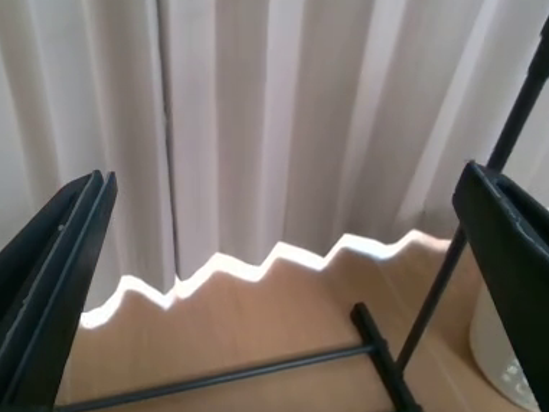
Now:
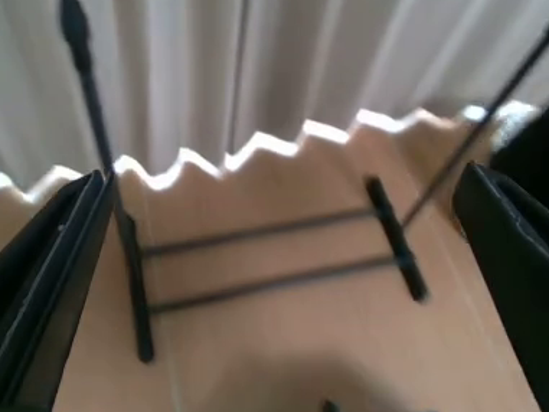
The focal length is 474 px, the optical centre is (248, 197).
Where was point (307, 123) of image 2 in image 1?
[277, 245]
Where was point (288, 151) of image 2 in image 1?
[253, 276]
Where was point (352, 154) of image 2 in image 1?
[332, 281]
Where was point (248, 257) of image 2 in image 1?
out of view
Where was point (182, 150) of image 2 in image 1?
[123, 278]
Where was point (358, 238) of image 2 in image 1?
[341, 383]
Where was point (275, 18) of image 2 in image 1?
[213, 111]
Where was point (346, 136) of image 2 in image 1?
[325, 261]
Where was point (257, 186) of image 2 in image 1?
[215, 317]
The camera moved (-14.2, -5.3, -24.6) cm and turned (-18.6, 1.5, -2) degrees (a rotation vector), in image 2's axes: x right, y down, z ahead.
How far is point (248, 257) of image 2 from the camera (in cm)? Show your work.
Match in image 1: out of view, so can't triangulate
Depth by eye ≈ 130.2 cm
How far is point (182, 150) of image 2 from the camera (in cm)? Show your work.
Match in image 1: (123, 278)
Lens distortion: small
Without the rotation = (123, 278) rotated by (18.6, -1.5, 2) degrees = (110, 118)
Shift in x = 110 − 182 = -72 px
Pixels from centre = 110 − 248 = -138 px
Depth = (focal length × move right − pixels from centre × move ahead) / shift = (474 × (-14.2) − (-138) × (-24.6)) / (-72) = (-6730.8 − 3394.8) / (-72) = -10125.6 / (-72) = 140.6 cm
